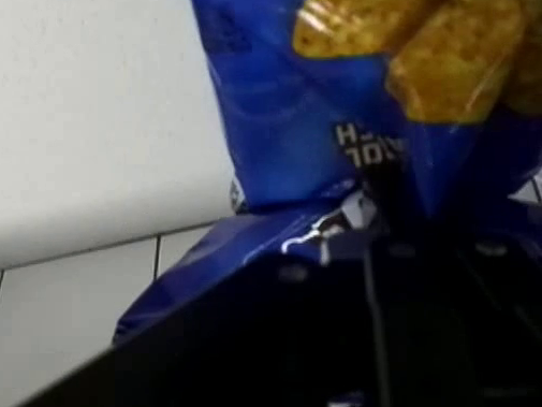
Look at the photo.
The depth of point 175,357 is 10 centimetres.
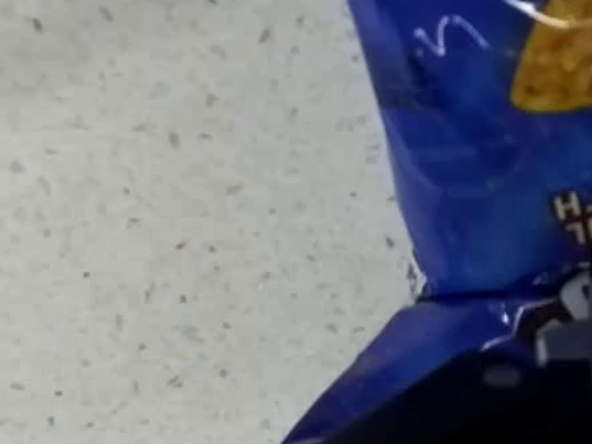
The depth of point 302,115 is 21 centimetres.
